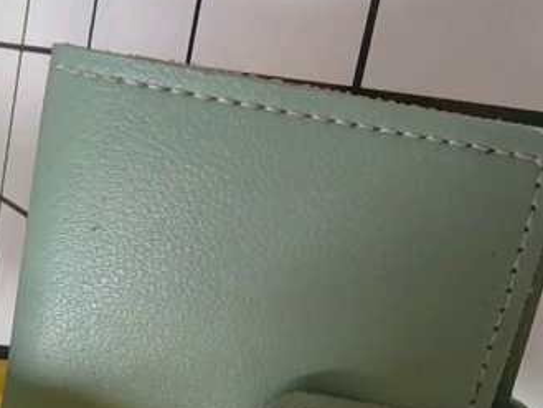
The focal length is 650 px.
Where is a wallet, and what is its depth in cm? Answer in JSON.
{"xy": [271, 265], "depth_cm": 8.7}
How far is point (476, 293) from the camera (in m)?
0.086
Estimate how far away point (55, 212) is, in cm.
9.1
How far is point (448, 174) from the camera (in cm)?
8.3
